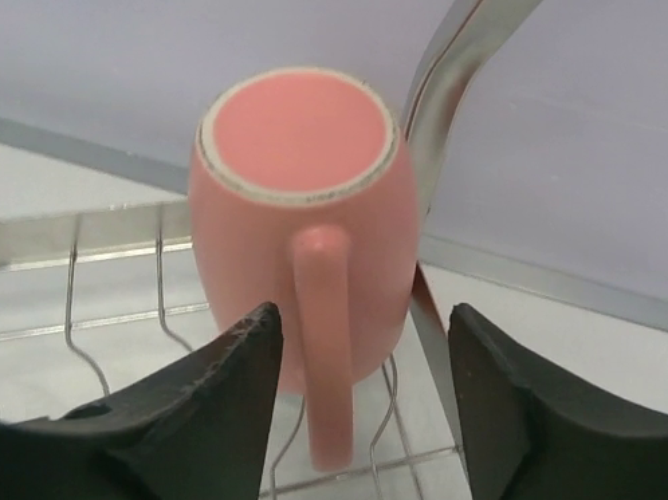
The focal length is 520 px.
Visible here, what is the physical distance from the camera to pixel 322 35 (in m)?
0.254

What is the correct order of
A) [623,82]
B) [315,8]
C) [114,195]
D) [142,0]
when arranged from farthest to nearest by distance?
[114,195] > [142,0] > [315,8] > [623,82]

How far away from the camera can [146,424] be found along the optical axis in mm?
67

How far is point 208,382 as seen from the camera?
0.090 metres

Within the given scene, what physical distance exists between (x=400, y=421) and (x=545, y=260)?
5.88 inches

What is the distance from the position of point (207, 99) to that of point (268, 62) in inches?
2.18

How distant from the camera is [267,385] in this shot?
126 mm

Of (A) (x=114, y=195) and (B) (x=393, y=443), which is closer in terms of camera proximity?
(B) (x=393, y=443)

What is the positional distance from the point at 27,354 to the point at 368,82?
218 mm

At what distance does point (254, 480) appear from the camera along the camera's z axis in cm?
11.3

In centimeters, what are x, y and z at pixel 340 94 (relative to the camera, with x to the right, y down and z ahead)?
(0.2, -4.1, 13.9)

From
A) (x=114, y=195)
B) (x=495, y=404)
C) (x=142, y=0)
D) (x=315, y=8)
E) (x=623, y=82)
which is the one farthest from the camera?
(x=114, y=195)

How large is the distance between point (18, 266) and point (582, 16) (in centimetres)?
26.7

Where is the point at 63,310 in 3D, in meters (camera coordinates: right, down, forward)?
(-0.141, 0.032, 0.281)

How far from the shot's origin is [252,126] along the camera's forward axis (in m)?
0.132

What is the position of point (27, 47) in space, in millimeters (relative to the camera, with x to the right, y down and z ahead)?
(-187, -124, 331)

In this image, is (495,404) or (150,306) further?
(150,306)

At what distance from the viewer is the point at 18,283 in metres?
0.291

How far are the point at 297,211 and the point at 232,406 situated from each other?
0.143 feet

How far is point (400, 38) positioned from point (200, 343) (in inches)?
7.09

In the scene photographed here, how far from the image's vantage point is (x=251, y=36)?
268 mm

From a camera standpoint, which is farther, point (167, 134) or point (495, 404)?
point (167, 134)

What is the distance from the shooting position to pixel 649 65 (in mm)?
213
